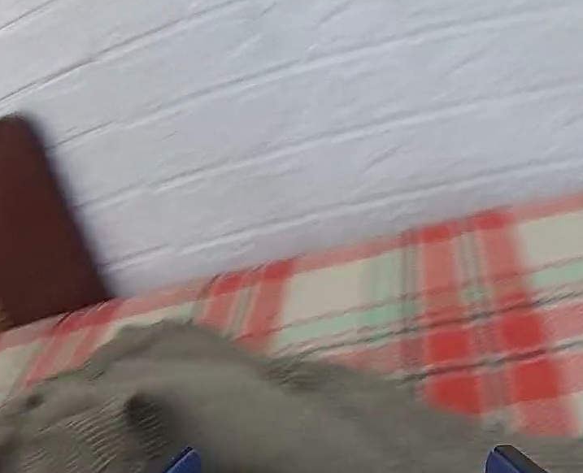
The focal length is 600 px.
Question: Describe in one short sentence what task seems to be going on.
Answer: The gripper seems to be approaching a crumpled grey-brown cloth, perhaps to pick it up or fold it.

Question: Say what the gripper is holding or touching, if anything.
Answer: Nothing clearly visible

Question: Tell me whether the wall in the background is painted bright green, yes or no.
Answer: No

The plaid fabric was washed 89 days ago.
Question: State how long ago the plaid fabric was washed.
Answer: The plaid fabric was washed 89 days ago.

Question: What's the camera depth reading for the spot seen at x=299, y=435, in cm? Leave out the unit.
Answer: 26.4

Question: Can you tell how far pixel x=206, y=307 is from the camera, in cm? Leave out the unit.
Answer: 52.6

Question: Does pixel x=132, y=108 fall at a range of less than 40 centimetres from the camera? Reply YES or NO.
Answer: NO

